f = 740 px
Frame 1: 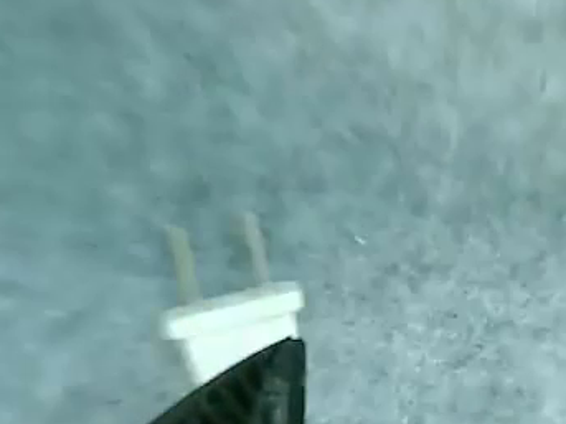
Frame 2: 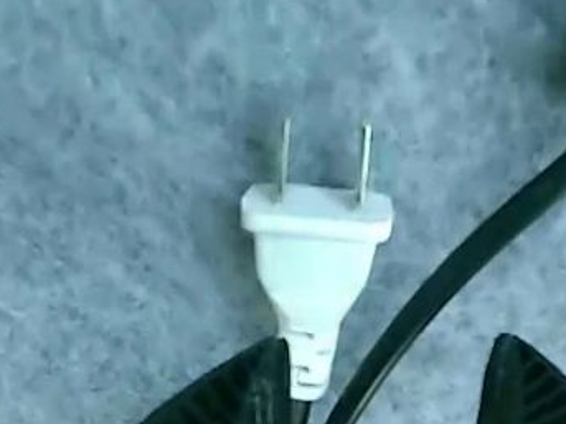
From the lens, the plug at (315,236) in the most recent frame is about 122 mm away.
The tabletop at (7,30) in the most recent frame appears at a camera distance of 120 mm.
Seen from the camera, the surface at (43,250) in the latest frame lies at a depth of 135 mm.
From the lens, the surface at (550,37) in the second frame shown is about 114 mm away.
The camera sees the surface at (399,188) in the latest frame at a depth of 126 mm.
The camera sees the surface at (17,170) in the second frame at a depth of 130 mm.
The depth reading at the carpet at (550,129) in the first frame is 143 mm.
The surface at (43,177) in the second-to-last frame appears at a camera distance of 137 mm.
